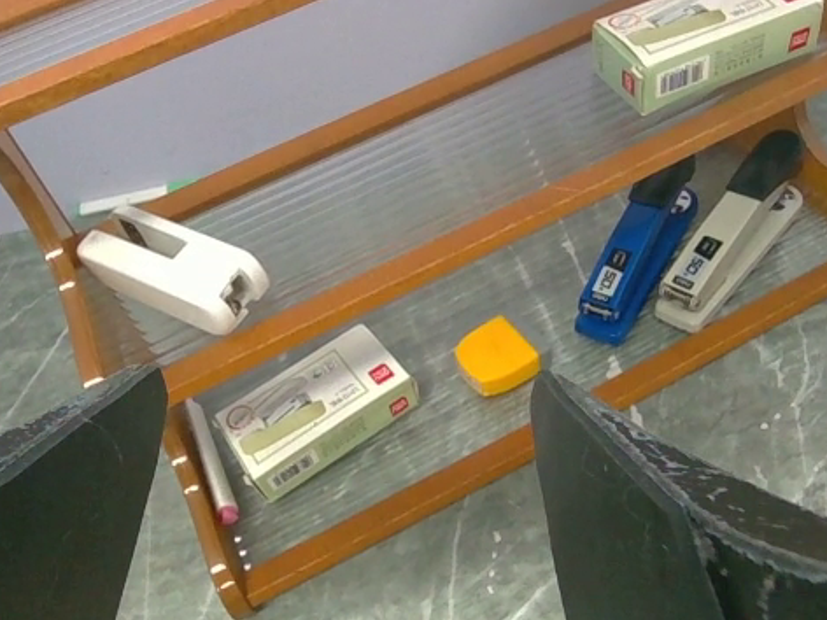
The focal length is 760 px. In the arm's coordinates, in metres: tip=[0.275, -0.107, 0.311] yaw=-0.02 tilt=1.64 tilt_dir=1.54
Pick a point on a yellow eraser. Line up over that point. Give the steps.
Yellow eraser: pixel (496, 352)
Going straight down, the gripper lands: below the picture
Gap right in the picture ≈ 0.033 m
Gap up in the picture ≈ 0.212 m
Picture right, in the arm's axes = (cos(yaw), sin(yaw)) = (cos(-0.02), sin(-0.02)) = (1.000, -0.020)
Picture up, in the arm's axes = (-sin(yaw), cos(yaw)) = (0.020, 1.000)
Move = gap right × picture right + gap up × picture up = 0.033 × (1.000, -0.020) + 0.212 × (0.020, 1.000) = (0.037, 0.211) m
New position = tip + move = (0.275, -0.107) + (0.037, 0.211) = (0.312, 0.104) m
Distance to move = √(0.037² + 0.211²) = 0.214 m
Lined up before moving (within 0.02 m)? 0.214 ≥ 0.02, so no
